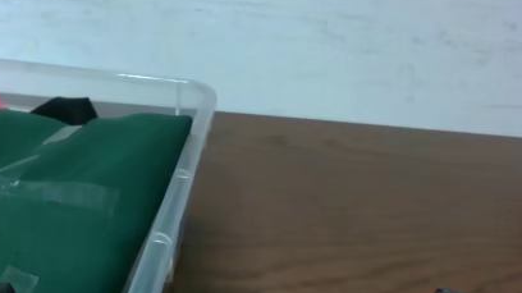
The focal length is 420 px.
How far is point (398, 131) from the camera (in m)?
0.622
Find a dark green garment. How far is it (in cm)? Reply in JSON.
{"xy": [59, 227], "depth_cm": 17.1}
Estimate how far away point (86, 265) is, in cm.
16.0
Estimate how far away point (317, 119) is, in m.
0.626
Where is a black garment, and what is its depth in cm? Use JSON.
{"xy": [73, 111], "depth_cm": 32.8}
